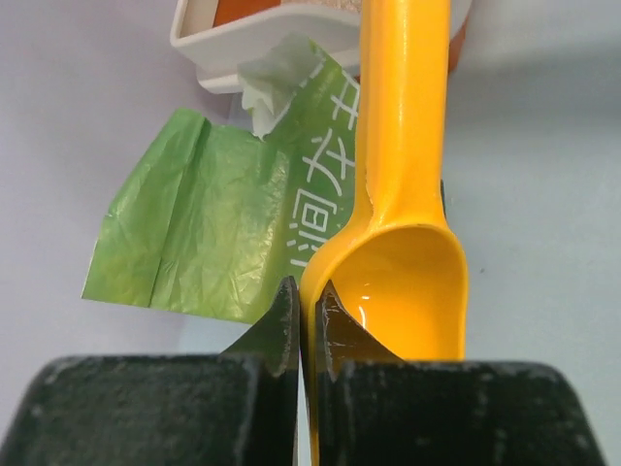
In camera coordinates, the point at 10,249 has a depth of 439mm.
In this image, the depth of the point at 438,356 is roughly 144mm.
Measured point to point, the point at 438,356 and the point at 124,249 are 178mm apart.
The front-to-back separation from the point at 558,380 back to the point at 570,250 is 297mm.
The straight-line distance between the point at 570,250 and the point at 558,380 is 360mm.
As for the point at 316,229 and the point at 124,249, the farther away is the point at 316,229.
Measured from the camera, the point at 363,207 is 120mm away.
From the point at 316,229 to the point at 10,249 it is 390mm.
